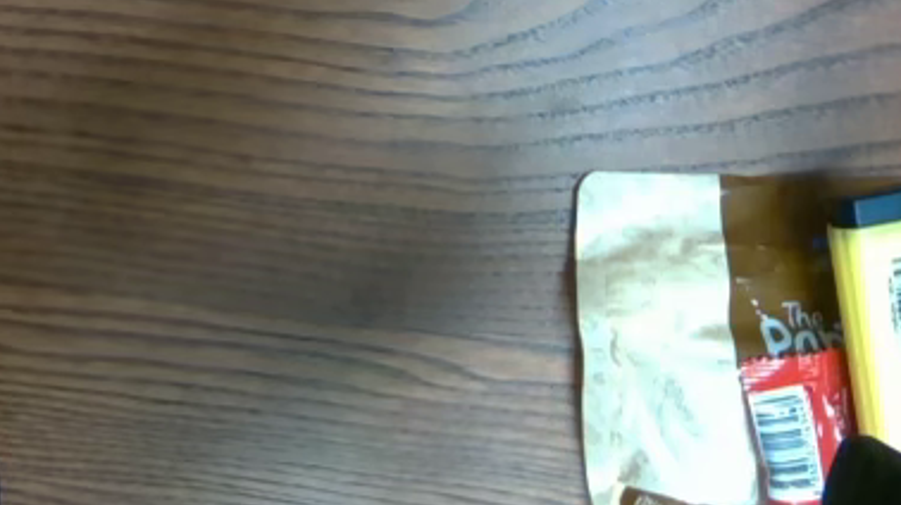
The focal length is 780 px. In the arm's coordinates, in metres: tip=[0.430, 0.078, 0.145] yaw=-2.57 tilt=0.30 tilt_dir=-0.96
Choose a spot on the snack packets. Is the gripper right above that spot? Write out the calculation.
Snack packets: pixel (656, 348)
Spot straight below the gripper: (397, 236)
Offset right in the image ≈ 0.078 m
Offset up in the image ≈ -0.031 m
Image right, in the arm's axes = (cos(yaw), sin(yaw)) = (cos(-2.57), sin(-2.57)) = (-0.841, -0.541)
Image up, in the arm's axes = (-sin(yaw), cos(yaw)) = (0.541, -0.841)
Move = offset right * image right + offset up * image up = 0.078 * (-0.841, -0.541) + (-0.031) * (0.541, -0.841) = (-0.082, -0.016) m
New position = tip + move = (0.430, 0.078) + (-0.082, -0.016) = (0.348, 0.062) m
Length of the move = sqrt((-0.082)^2 + (-0.016)^2) = 0.084 m
Lined up (within 0.02 m)? 0.084 >= 0.02, so no
